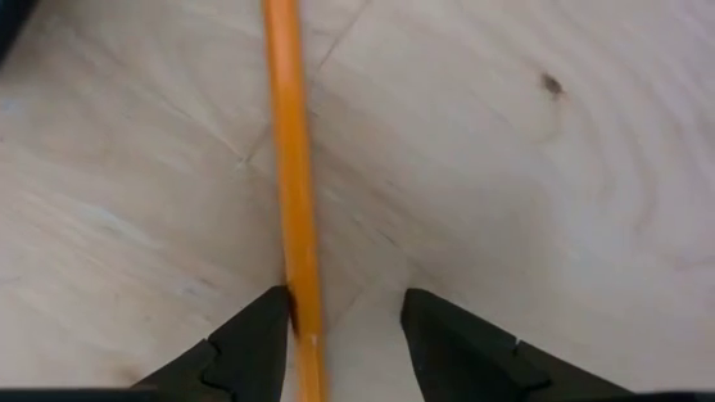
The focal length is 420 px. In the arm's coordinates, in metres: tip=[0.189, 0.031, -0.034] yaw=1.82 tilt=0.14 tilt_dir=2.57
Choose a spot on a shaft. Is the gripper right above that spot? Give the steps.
Shaft: at (298, 289)
Going straight down, the gripper lands at: (346, 304)
Gap right in the picture ≈ -0.015 m
Gap up in the picture ≈ 0.012 m
Picture right, in the arm's axes = (cos(yaw), sin(yaw)) = (cos(1.82), sin(1.82)) = (-0.247, 0.969)
Picture up, in the arm's axes = (-sin(yaw), cos(yaw)) = (-0.969, -0.247)
Move = gap right * picture right + gap up * picture up = -0.015 * (-0.247, 0.969) + 0.012 * (-0.969, -0.247) = (-0.008, -0.017) m
New position = tip + move = (0.189, 0.031) + (-0.008, -0.017) = (0.181, 0.014) m
Length of the move = sqrt((-0.008)^2 + (-0.017)^2) = 0.019 m
Lined up (within 0.02 m)? 0.019 < 0.02, so yes
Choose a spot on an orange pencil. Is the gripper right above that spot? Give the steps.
Orange pencil: at (288, 153)
Going straight down, the gripper lands at: (346, 304)
Gap right in the picture ≈ -0.017 m
Gap up in the picture ≈ 0.040 m
Picture right, in the arm's axes = (cos(yaw), sin(yaw)) = (cos(1.82), sin(1.82)) = (-0.247, 0.969)
Picture up, in the arm's axes = (-sin(yaw), cos(yaw)) = (-0.969, -0.247)
Move = gap right * picture right + gap up * picture up = -0.017 * (-0.247, 0.969) + 0.040 * (-0.969, -0.247) = (-0.035, -0.026) m
New position = tip + move = (0.189, 0.031) + (-0.035, -0.026) = (0.154, 0.005) m
Length of the move = sqrt((-0.035)^2 + (-0.026)^2) = 0.044 m
Lined up (within 0.02 m)? 0.044 >= 0.02, so no
